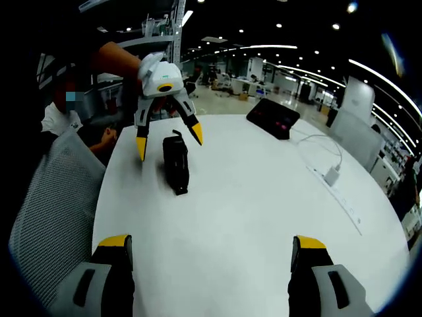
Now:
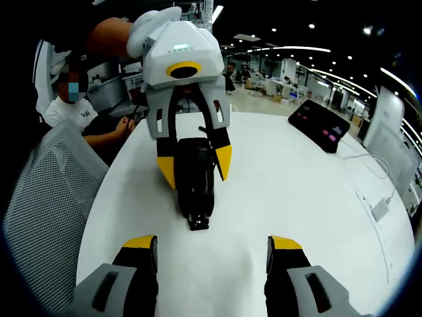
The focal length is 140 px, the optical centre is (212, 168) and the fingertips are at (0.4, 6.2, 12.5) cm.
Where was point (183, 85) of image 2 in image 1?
[162, 96]
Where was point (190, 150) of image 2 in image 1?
[169, 143]
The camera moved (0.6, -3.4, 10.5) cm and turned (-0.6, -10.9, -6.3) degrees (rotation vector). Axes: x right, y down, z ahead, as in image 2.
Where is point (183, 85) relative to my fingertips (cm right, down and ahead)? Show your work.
In image 1: (162, 96)
Lens distortion: too large to triangulate
Depth by eye ~ 15.0 cm
Right of the camera ~ -3.6 cm
Down from the camera ~ -10.4 cm
From the fingertips = (right, down, depth) - fingertips = (-3.6, -10.4, 15.0) - (0.4, 6.2, 12.5) = (-4.0, -16.6, 2.5) cm
Between the fingers? no
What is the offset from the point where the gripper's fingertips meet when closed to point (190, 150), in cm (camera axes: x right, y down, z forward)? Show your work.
In image 1: (169, 143)
Lens distortion: too large to triangulate
Depth by eye ~ 15.1 cm
Right of the camera = (x - centre x) * depth / focal length = (190 - 212) * 15.1 / 140 = -2.4 cm
Down from the camera = (y - centre y) * depth / focal length = (150 - 168) * 15.1 / 140 = -1.9 cm
From the fingertips = (right, down, depth) - fingertips = (-2.4, -1.9, 15.1) - (0.4, 6.2, 12.5) = (-2.8, -8.1, 2.6) cm
Between the fingers? no
